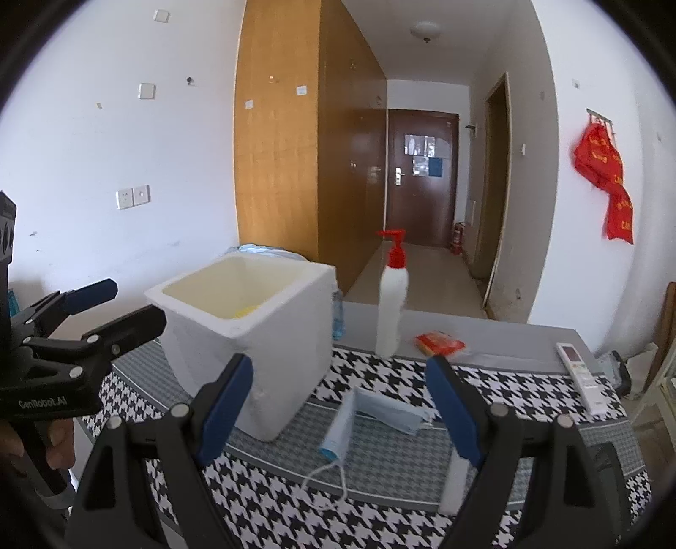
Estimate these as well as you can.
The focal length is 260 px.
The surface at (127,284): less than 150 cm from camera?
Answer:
yep
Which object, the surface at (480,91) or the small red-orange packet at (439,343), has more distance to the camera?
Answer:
the surface at (480,91)
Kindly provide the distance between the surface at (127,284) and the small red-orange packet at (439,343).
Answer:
124.5 cm
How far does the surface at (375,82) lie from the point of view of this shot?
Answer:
225.9 cm
